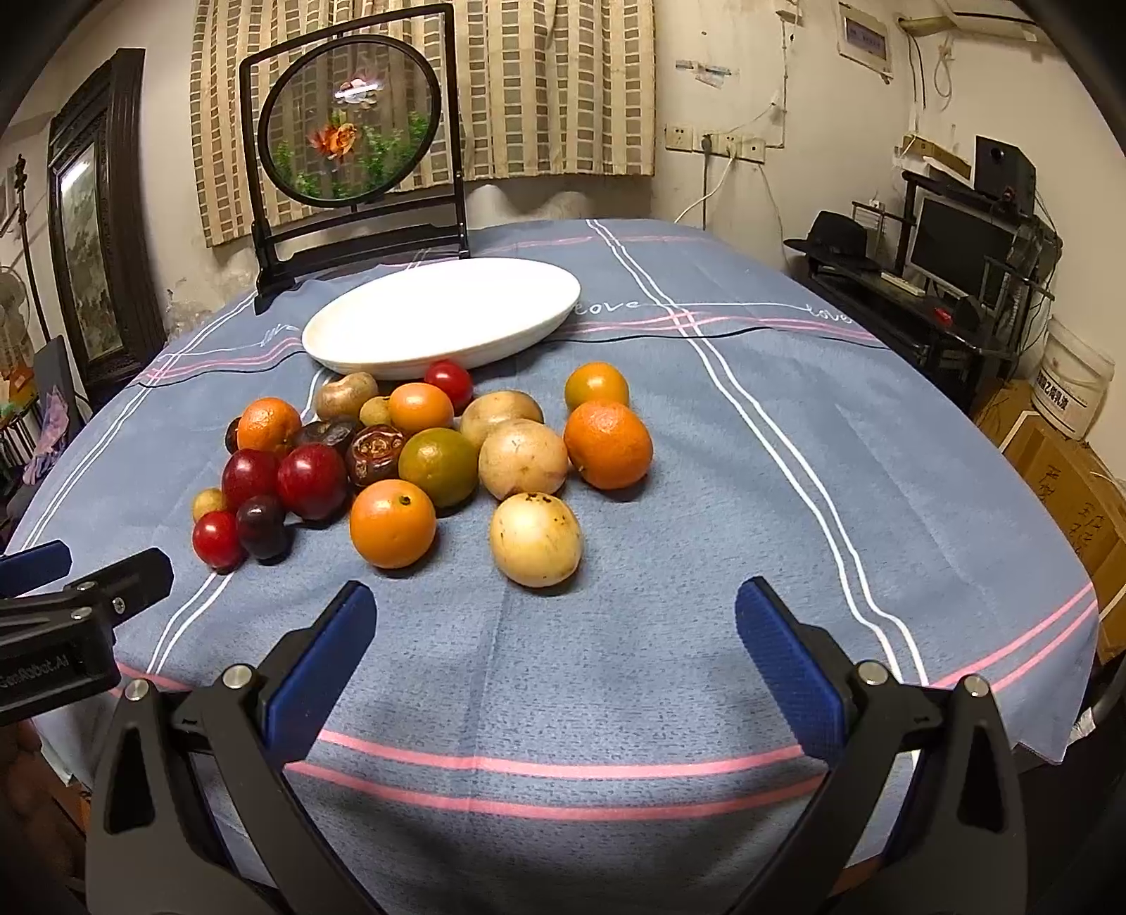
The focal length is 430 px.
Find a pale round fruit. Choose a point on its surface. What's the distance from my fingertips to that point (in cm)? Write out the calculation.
Where the fingertips would meet: at (561, 579), depth ≈ 12.9 cm
Pale round fruit: at (521, 455), depth ≈ 18.9 cm
Ahead = object depth - fingertip depth = 18.9 - 12.9 = 6.0 cm
Right of the fingertips ≈ -1.7 cm
Down from the fingertips ≈ -3.8 cm
Straight-line distance = sqrt(ahead^2 + right^2 + down^2) = sqrt(6.0^2 + (-1.7)^2 + (-3.8)^2) = 7.3 cm
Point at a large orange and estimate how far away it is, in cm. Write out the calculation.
Pixel: (607, 443)
Edge pixels: (579, 406), (636, 482)
Size in the image = sqrt((636 - 579)^2 + (482 - 406)^2) = 95 px
True size ≈ 4.4 cm
Distance = focal length * true size / size in the image = 430 * 4.4 / 95 = 19.9 cm
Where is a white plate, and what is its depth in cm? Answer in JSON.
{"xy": [475, 312], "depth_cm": 39.7}
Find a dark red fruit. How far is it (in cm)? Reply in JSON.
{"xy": [310, 478], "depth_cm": 18.5}
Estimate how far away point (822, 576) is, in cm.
15.9
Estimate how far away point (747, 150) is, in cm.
101.2
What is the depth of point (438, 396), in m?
0.24
